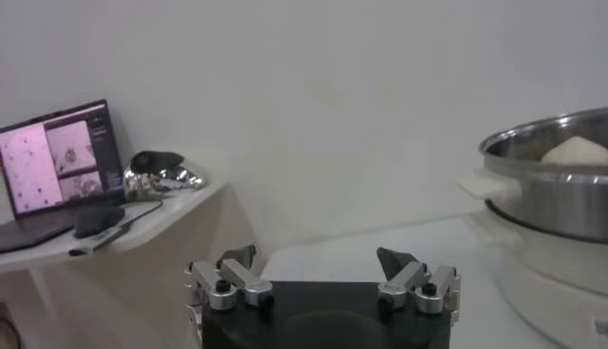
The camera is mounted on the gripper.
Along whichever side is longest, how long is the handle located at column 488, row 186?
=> Estimated 0.070 meters.
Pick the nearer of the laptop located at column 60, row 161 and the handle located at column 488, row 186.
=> It looks like the handle is nearer.
